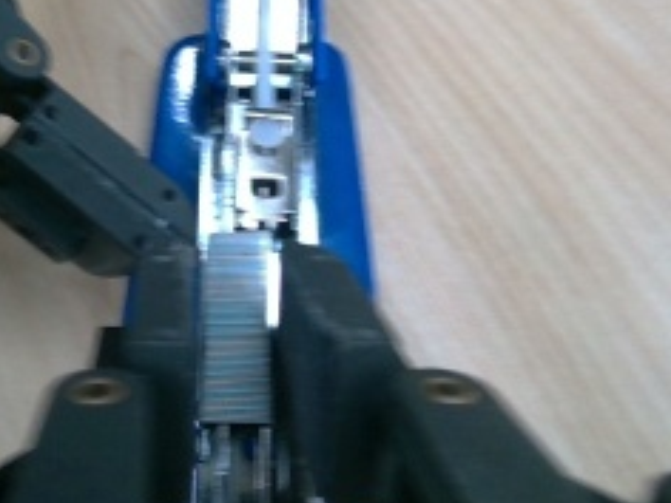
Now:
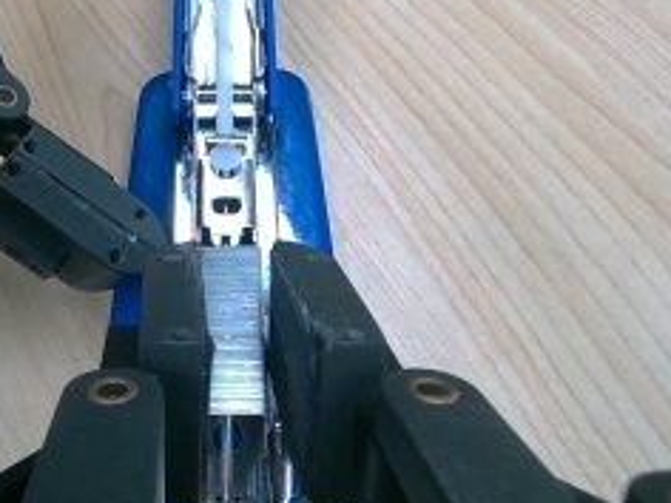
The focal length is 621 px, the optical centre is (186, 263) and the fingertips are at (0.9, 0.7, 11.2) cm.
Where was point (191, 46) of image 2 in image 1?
[227, 7]
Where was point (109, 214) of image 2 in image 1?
[135, 194]
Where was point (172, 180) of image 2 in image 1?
[198, 156]
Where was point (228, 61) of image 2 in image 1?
[269, 25]
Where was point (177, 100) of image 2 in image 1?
[212, 67]
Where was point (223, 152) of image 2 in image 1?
[263, 127]
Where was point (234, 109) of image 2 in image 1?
[274, 80]
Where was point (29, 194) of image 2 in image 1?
[48, 167]
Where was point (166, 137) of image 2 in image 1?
[195, 108]
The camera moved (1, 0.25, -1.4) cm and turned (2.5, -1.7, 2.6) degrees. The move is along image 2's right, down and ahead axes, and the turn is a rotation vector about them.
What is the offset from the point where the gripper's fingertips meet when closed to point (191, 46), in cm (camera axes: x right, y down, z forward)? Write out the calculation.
Match in image 1: (227, 7)
Lens distortion: small
With the camera's turn undone = (227, 7) rotated by (-2.5, 1.7, -2.6) degrees = (234, 36)
Disparity in x = 234 − 191 = 43 px
Pixels from centre = 234 − 186 = 48 px
Depth = (focal length × move right − pixels from centre × move ahead) ÷ disparity = (621 × 1 − 48 × (-1.4)) ÷ 43 = (621 − (-67.2)) ÷ 43 = 688.2 ÷ 43 = 16.0 cm
Right of the camera = (x − centre x) × depth ÷ focal length = (191 − 186) × 16.0 ÷ 621 = 0.1 cm
Down from the camera = (y − centre y) × depth ÷ focal length = (46 − 263) × 16.0 ÷ 621 = -5.6 cm
Offset = (right, down, depth) − fingertips = (0.1, -5.6, 16.0) − (0.9, 0.7, 11.2) = (-0.8, -6.3, 4.8) cm
Would the fingertips close on that exact spot? no
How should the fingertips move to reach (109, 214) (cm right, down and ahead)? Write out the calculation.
Match in image 1: (135, 194)
Lens distortion: small
With the camera's turn undone = (135, 194) rotated by (-2.5, 1.7, -2.6) degrees = (151, 223)
Disparity in x = 151 − 109 = 42 px
Pixels from centre = 151 − 186 = -35 px
Depth = (focal length × move right − pixels from centre × move ahead) ÷ disparity = (621 × 1 − (-35) × (-1.4)) ÷ 42 = (621 − 49) ÷ 42 = 572 ÷ 42 = 13.6 cm
Right of the camera = (x − centre x) × depth ÷ focal length = (109 − 186) × 13.6 ÷ 621 = -1.7 cm
Down from the camera = (y − centre y) × depth ÷ focal length = (214 − 263) × 13.6 ÷ 621 = -1.1 cm
Offset = (right, down, depth) − fingertips = (-1.7, -1.1, 13.6) − (0.9, 0.7, 11.2) = (-2.6, -1.8, 2.4) cm
Would the fingertips close on that exact spot? no
